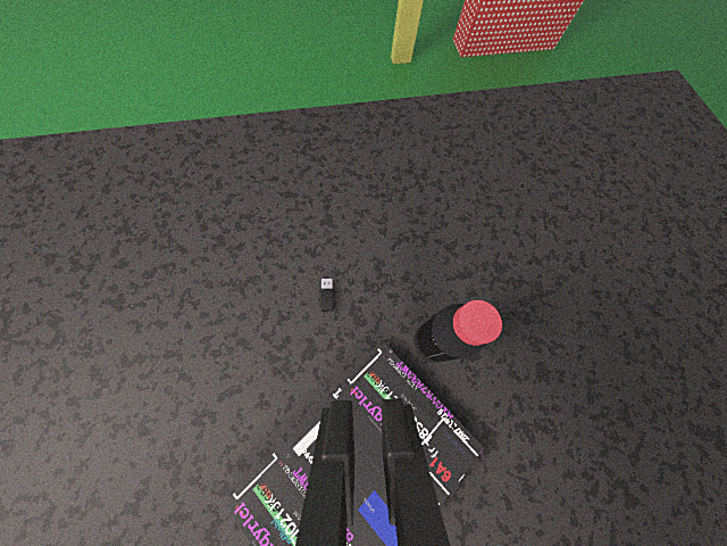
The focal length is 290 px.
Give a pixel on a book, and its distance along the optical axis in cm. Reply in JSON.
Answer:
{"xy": [289, 468], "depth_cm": 24.6}

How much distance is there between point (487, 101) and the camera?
0.44m

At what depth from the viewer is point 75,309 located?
29.9cm

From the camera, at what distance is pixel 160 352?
0.950 ft

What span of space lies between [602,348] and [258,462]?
0.37m

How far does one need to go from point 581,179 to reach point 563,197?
4.4cm

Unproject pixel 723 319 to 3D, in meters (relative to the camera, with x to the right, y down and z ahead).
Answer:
(0.419, 0.054, 0.337)

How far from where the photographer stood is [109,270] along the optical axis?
31.5 centimetres

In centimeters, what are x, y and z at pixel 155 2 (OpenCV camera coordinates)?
(-102.9, -133.1, 142.8)

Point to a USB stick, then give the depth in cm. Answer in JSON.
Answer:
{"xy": [327, 296], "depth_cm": 31.1}

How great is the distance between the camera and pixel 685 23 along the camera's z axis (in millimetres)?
1628

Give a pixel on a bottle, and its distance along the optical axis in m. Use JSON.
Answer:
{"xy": [458, 331], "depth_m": 0.206}

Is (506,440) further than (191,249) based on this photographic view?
No

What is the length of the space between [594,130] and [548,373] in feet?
1.23

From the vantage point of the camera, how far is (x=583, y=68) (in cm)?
144.0

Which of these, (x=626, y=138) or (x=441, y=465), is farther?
(x=626, y=138)

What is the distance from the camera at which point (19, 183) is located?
0.35m

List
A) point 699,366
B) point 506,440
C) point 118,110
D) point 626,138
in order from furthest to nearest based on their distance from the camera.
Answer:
point 118,110
point 626,138
point 699,366
point 506,440

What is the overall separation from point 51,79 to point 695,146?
2071 millimetres

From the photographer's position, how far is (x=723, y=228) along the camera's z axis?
38.2cm
